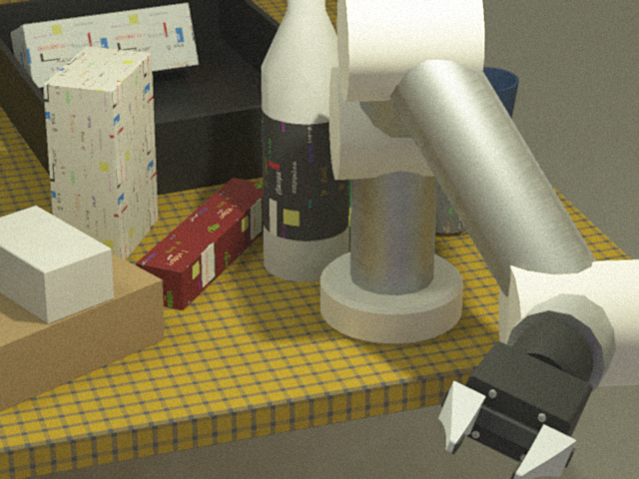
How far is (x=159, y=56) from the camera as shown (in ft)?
6.313

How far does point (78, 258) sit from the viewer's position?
1.364 metres

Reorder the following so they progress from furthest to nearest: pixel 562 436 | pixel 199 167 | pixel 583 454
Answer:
pixel 583 454, pixel 199 167, pixel 562 436

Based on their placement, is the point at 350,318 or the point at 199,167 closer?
the point at 350,318

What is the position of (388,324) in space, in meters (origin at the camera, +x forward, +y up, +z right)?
(1.437, -0.069, 0.056)

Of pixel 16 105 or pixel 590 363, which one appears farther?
pixel 16 105

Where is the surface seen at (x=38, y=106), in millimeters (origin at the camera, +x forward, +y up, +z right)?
(1741, 131, -277)

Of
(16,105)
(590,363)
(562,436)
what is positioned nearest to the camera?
(562,436)

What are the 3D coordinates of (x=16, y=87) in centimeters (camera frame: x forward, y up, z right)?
(182.0, 15.7, -31.2)

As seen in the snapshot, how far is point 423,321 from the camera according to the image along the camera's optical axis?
144.2cm

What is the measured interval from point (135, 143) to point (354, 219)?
9.48 inches

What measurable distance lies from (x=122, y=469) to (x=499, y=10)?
6.851 ft

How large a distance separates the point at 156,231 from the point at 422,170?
335 mm

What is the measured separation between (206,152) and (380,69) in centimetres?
45.2

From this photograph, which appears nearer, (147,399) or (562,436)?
(562,436)

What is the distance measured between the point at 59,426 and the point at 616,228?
1981mm

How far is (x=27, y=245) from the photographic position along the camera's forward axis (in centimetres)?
138.4

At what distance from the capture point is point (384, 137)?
1379 mm

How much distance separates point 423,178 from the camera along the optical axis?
141.6 centimetres

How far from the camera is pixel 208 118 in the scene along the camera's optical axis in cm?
169.6

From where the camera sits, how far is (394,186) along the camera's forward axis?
1410 mm

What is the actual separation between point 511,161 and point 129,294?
0.338 m

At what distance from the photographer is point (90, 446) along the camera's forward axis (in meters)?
1.333
